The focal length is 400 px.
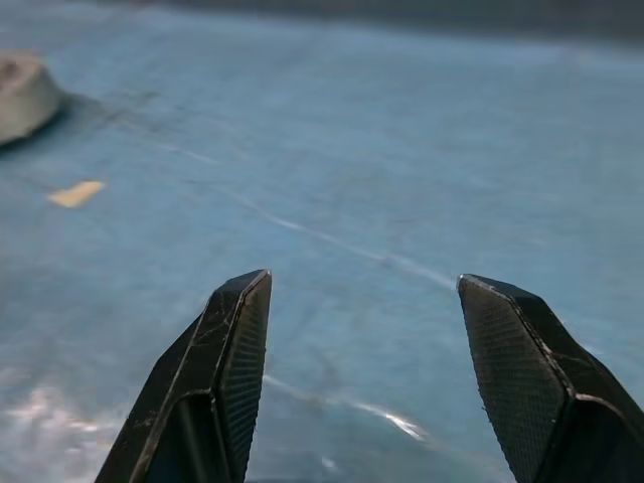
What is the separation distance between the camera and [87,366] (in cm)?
16.2

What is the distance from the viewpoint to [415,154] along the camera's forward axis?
23.3 cm

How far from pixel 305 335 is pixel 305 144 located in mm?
133

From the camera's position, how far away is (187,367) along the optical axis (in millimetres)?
66

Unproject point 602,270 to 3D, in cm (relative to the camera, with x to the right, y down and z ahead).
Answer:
(12.0, 1.1, 16.6)

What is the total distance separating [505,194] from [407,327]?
0.094 metres

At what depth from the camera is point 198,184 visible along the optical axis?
9.22 inches

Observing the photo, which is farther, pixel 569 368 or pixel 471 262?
pixel 471 262

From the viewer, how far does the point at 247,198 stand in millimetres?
222

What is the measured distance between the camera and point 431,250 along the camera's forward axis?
18.4 cm

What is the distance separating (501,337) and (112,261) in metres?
0.186

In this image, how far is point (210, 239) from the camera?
0.204 m

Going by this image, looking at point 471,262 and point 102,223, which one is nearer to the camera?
point 471,262

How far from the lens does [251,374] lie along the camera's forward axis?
0.079 meters

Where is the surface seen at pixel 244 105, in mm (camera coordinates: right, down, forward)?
(-55, -104, 295)

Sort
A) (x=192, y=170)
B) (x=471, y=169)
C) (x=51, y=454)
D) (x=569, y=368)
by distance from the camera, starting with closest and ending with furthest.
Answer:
(x=569, y=368)
(x=51, y=454)
(x=471, y=169)
(x=192, y=170)

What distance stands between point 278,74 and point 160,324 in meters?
0.234

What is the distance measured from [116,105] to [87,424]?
0.862ft

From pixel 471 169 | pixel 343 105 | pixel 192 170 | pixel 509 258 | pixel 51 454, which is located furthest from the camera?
pixel 343 105

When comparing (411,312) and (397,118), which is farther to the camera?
(397,118)

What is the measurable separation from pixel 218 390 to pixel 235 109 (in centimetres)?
26.5

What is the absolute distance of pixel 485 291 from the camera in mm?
90

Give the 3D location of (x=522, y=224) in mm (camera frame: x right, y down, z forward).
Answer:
(97, -10, 188)
